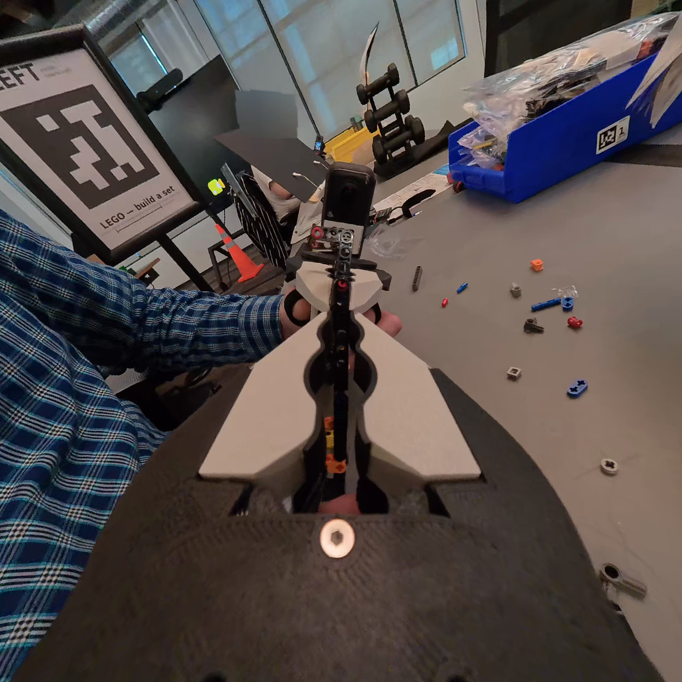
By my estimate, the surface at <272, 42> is 3721 mm from the camera.
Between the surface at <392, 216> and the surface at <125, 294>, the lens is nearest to the surface at <125, 294>.
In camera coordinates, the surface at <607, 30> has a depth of 419 mm.
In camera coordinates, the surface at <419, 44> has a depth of 3856 mm.
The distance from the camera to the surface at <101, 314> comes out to 319 mm.
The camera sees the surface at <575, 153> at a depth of 407 mm.
